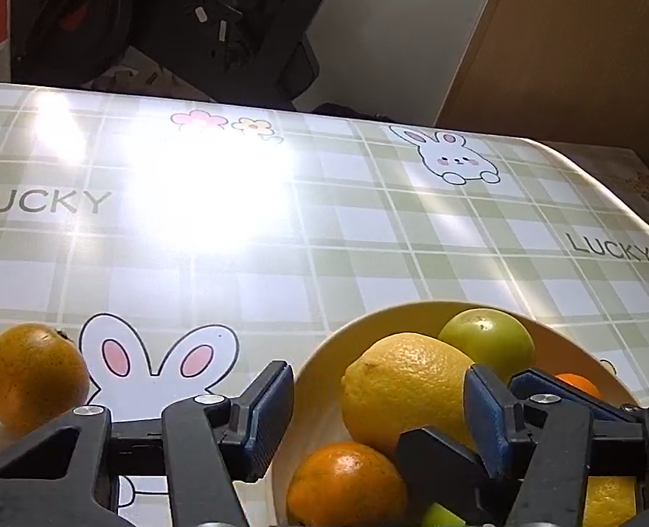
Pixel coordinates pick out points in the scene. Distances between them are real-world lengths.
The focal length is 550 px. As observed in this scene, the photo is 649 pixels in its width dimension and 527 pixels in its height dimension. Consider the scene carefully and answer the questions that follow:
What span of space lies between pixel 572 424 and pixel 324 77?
133.1 cm

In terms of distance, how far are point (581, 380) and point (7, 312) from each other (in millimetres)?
272

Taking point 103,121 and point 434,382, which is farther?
point 103,121

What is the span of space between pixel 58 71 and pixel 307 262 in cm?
105.1

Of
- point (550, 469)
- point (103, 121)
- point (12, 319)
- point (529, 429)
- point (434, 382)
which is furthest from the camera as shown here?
point (103, 121)

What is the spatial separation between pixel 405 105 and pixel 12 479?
137.6 centimetres

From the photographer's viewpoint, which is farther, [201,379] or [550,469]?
[201,379]

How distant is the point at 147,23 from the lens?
0.999 metres

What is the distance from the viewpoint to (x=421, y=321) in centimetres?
25.7

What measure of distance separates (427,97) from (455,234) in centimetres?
105.9

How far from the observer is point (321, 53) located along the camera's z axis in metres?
1.280

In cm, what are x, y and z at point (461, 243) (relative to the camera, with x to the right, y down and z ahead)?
(8.9, -1.3, 35.2)

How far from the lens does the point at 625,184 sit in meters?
0.496

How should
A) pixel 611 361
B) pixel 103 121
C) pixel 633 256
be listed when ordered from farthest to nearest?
pixel 633 256 > pixel 103 121 > pixel 611 361

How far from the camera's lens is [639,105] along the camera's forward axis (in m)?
0.541

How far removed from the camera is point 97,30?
3.288ft

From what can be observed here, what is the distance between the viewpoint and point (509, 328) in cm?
23.4

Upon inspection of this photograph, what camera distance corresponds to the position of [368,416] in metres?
0.193

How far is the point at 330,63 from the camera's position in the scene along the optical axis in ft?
4.279

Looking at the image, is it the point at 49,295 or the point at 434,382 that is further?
the point at 49,295

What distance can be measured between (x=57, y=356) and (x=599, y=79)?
589 mm

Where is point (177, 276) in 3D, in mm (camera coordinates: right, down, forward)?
(-75, 7, 275)

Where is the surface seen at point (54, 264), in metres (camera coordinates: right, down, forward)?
(-0.137, 0.001, 0.257)
